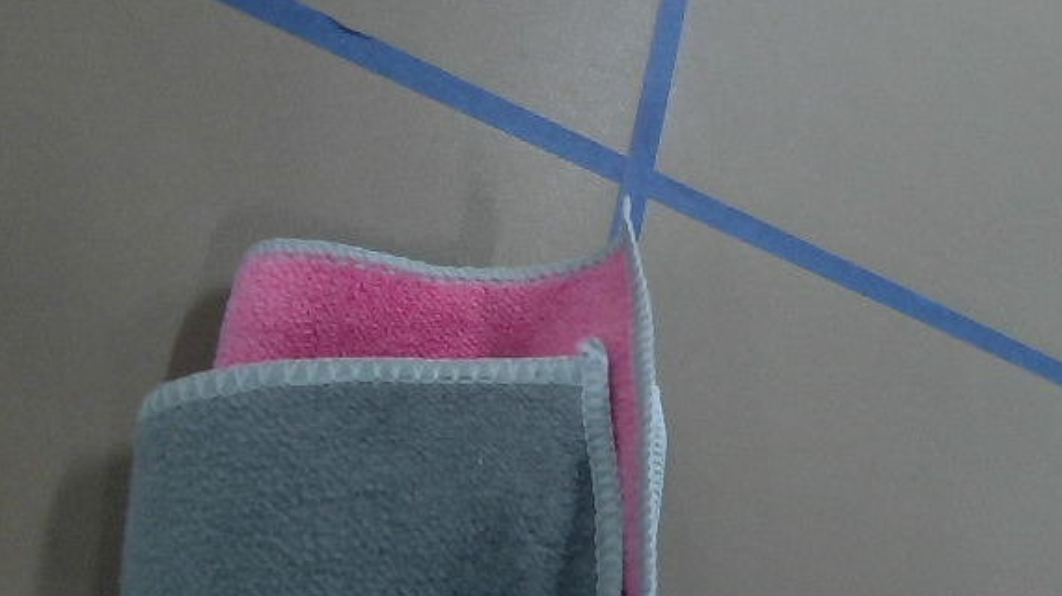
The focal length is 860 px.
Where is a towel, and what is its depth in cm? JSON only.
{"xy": [371, 568], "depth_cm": 17.7}
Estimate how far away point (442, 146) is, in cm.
24.9
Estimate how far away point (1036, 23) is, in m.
0.391
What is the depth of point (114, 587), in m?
0.192
